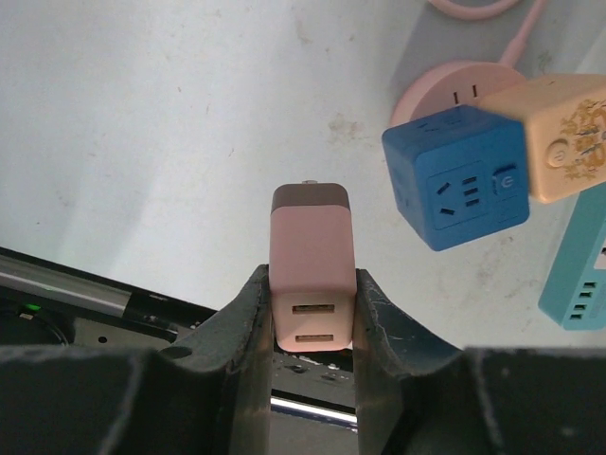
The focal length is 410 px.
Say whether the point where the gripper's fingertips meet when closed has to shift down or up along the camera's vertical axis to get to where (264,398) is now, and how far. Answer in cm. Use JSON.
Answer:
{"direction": "down", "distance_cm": 2.2}

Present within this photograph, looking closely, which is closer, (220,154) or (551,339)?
(220,154)

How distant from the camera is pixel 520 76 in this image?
246 millimetres

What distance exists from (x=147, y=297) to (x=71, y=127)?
0.129 m

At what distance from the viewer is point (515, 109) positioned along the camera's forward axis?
207mm

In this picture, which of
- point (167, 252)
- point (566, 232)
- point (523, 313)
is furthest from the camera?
point (523, 313)

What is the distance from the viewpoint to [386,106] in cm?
27.3

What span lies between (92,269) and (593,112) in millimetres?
323

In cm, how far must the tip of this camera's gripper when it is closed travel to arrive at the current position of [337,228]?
3.0

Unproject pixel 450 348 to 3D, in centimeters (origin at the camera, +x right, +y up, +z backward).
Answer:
(2.9, -2.3, -7.7)

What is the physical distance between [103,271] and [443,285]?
264mm

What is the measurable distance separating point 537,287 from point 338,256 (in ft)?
1.017

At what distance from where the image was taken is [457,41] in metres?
0.261

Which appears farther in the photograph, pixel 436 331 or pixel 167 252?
pixel 436 331

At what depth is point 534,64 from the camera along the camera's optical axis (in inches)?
10.77

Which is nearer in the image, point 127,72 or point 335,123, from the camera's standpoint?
point 127,72

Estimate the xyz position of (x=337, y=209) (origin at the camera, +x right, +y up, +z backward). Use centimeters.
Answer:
(1.1, 0.6, -12.9)

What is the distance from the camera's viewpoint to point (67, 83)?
0.244 metres

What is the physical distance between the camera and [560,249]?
33.7cm

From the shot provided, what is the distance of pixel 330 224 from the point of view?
12.6cm

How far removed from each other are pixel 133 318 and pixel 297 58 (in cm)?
21.9

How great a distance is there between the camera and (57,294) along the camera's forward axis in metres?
0.292

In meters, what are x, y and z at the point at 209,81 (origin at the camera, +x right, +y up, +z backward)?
(-0.057, 0.090, -0.253)

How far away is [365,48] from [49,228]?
239 millimetres

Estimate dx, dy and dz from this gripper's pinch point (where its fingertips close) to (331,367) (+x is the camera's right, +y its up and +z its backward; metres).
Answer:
(0.021, -0.104, -0.206)

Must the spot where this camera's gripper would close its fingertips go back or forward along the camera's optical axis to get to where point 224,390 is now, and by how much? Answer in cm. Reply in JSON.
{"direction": "back", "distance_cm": 9.1}

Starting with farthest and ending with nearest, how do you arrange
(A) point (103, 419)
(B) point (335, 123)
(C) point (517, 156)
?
(B) point (335, 123)
(C) point (517, 156)
(A) point (103, 419)
